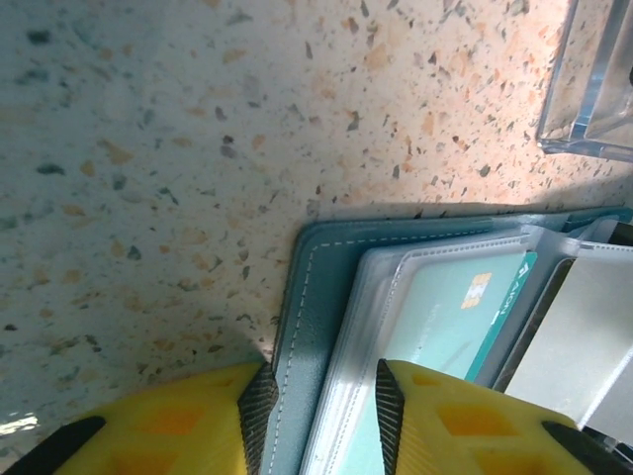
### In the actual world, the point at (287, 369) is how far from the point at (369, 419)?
~0.032 metres

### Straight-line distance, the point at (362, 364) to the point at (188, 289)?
~0.046 metres

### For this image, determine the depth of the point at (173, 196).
~0.061 metres

